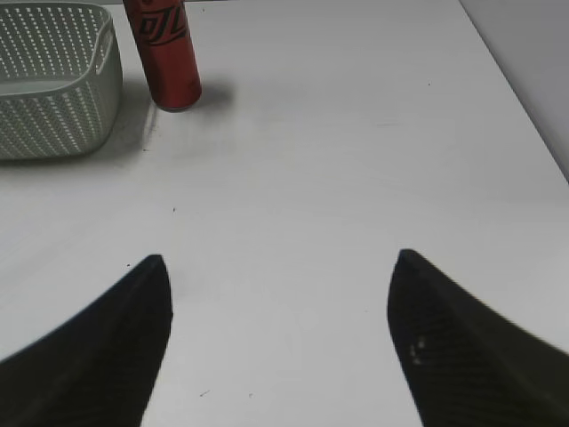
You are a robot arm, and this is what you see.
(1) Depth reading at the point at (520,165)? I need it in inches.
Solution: 17.2in
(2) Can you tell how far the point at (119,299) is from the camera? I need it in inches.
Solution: 3.6in
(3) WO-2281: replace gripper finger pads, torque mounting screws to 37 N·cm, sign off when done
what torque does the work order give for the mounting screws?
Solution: The work order gives 37 N·cm for the mounting screws.
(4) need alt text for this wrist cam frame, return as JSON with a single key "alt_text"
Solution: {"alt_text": "A grey basket and a red can at the back left of a mostly empty white table, with two dark gripper fingers in the foreground."}
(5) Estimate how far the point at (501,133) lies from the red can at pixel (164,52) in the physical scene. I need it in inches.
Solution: 14.5in
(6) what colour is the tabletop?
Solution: The tabletop is white.
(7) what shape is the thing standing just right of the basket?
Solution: It's a cylinder.
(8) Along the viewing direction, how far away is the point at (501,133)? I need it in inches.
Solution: 18.4in
